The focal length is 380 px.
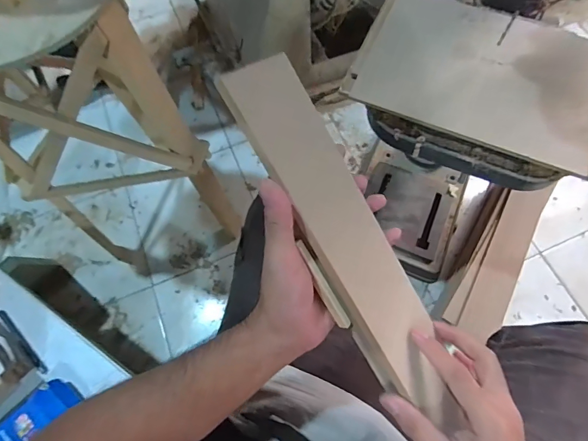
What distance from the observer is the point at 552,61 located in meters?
0.469

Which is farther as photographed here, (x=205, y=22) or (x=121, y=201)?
(x=205, y=22)

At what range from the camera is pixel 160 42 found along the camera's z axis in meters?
1.234

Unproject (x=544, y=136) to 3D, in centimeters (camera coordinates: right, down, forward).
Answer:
(29.5, -9.9, 43.3)

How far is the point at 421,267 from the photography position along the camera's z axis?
34.71 inches

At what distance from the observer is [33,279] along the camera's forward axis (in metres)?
0.949

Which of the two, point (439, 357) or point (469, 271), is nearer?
point (439, 357)

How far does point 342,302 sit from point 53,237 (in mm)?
942

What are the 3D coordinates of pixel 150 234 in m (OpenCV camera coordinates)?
(-0.369, 0.034, 0.975)

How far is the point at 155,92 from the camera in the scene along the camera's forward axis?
514 millimetres

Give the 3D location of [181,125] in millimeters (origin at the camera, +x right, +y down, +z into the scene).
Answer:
(-176, -149, 589)

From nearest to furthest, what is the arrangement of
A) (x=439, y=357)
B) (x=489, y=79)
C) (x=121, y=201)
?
(x=439, y=357), (x=489, y=79), (x=121, y=201)

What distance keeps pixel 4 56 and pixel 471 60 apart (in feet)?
1.714

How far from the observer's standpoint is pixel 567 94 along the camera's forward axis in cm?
45.2

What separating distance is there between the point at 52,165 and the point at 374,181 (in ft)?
2.220

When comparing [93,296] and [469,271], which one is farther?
[93,296]

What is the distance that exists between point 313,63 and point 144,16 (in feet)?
2.322

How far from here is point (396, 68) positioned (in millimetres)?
464

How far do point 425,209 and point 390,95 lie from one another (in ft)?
1.716

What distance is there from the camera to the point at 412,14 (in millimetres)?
488

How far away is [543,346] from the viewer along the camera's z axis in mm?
483

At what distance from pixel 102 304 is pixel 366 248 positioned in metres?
0.825

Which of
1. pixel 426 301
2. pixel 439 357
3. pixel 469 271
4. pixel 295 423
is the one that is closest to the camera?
pixel 439 357
